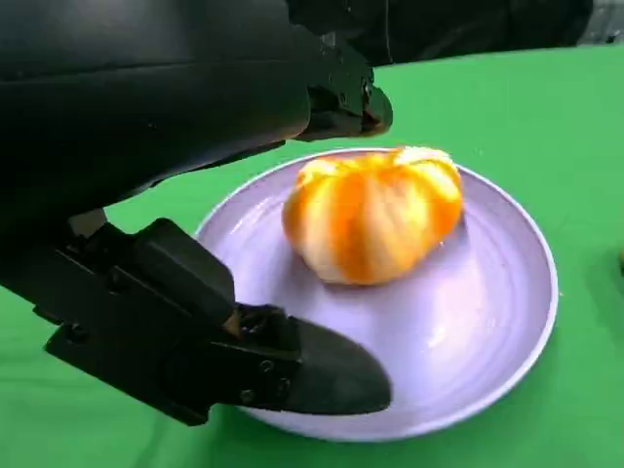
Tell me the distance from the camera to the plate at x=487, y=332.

188 mm

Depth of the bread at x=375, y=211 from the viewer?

192 mm

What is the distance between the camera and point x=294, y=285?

226 mm

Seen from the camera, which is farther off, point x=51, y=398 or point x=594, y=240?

Point x=594, y=240

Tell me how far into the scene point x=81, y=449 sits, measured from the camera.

173 mm

